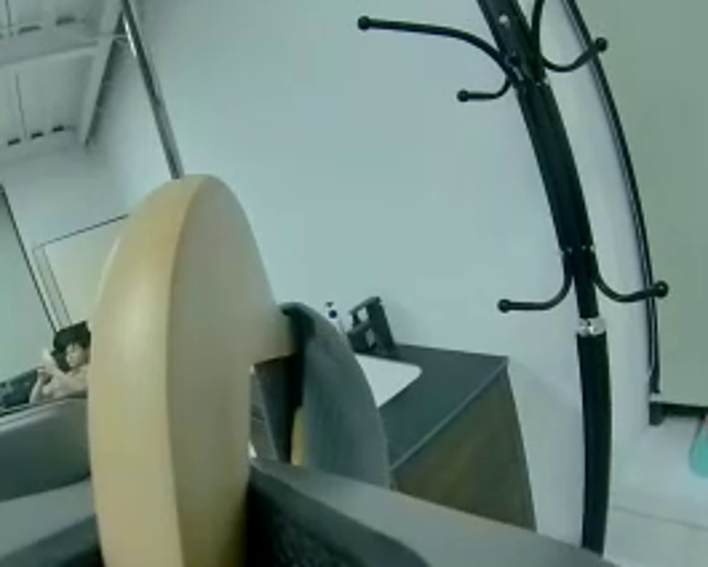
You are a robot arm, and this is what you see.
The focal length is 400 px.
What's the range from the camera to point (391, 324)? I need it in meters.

1.38m

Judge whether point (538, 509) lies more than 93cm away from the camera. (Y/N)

Y

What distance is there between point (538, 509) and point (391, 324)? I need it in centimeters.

74cm

